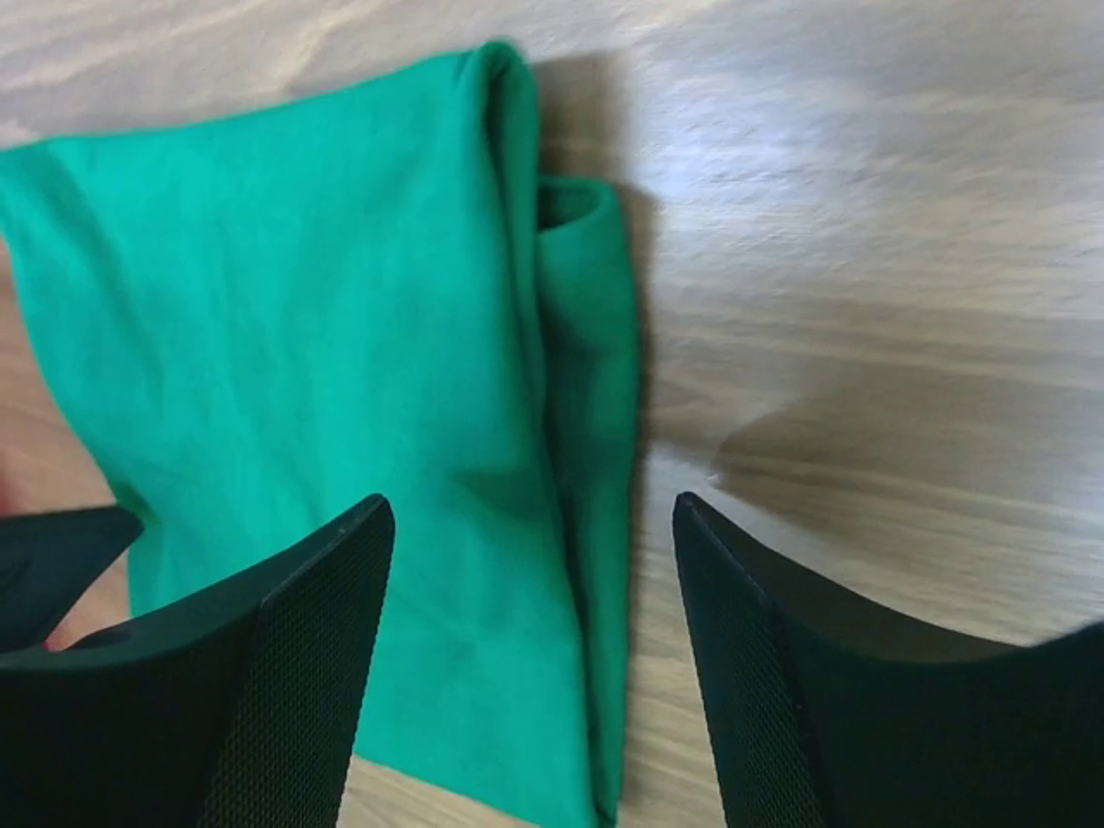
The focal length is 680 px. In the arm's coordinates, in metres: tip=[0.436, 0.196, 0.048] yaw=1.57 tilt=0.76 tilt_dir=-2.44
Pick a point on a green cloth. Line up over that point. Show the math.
Green cloth: at (304, 306)
Going straight down, the gripper lands at: (558, 486)
Offset right in the picture ≈ -0.075 m
Offset up in the picture ≈ 0.038 m
Picture right, in the arm's axes = (cos(yaw), sin(yaw)) = (cos(1.57), sin(1.57)) = (0.001, 1.000)
Picture up, in the arm's axes = (-sin(yaw), cos(yaw)) = (-1.000, 0.001)
Move = offset right × picture right + offset up × picture up = -0.075 × (0.001, 1.000) + 0.038 × (-1.000, 0.001) = (-0.038, -0.075) m
Target = tip + move = (0.436, 0.196) + (-0.038, -0.075) = (0.398, 0.121) m
Length of the move = √((-0.038)² + (-0.075)²) = 0.084 m
Lined up before moving (within 0.02 m)? 0.084 ≥ 0.02, so no
